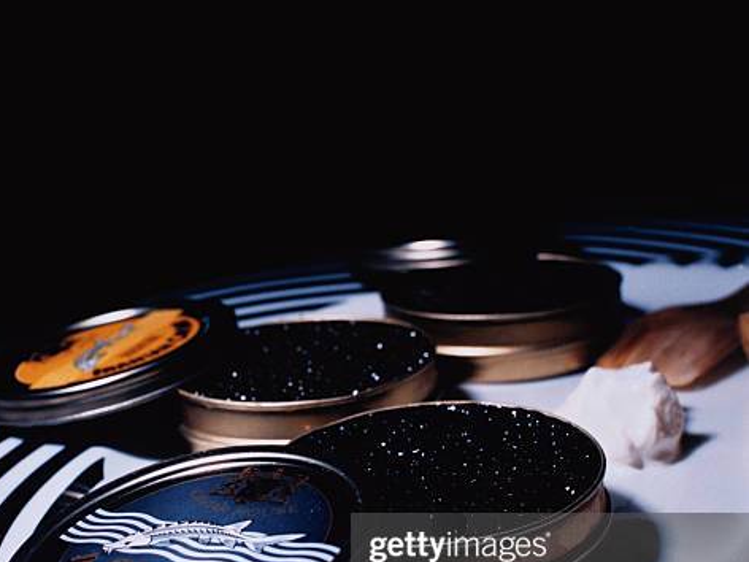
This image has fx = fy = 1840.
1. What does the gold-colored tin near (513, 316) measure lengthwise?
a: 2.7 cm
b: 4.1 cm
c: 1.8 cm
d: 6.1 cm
d
